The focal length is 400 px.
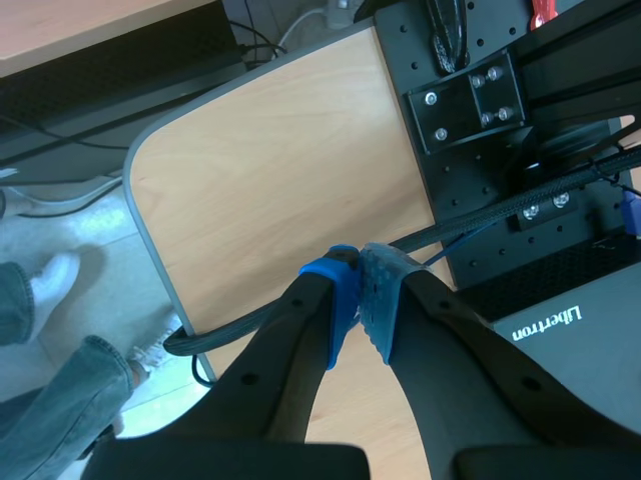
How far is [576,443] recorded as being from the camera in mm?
55

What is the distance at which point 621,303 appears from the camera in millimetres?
307

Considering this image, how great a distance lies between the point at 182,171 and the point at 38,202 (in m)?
0.88

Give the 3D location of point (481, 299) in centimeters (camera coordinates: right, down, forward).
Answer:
(13.5, 4.4, 33.6)

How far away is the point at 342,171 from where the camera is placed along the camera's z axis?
1.110ft

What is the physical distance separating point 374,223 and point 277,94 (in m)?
0.14

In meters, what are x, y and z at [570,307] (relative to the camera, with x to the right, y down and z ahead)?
(0.191, 0.046, 0.302)

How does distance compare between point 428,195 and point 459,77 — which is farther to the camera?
point 428,195

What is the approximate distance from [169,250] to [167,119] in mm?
108

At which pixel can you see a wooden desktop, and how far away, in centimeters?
(270, 180), 33.3 centimeters

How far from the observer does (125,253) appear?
3.345ft

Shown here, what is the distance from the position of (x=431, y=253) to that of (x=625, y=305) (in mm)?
155

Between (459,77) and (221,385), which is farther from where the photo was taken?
(459,77)

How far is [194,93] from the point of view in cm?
52.8

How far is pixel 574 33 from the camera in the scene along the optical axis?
0.22 meters

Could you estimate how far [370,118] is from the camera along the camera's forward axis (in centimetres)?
33.4

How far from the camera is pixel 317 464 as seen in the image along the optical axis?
45 millimetres

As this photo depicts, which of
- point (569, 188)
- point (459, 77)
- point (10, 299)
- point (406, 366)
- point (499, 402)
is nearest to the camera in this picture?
point (499, 402)
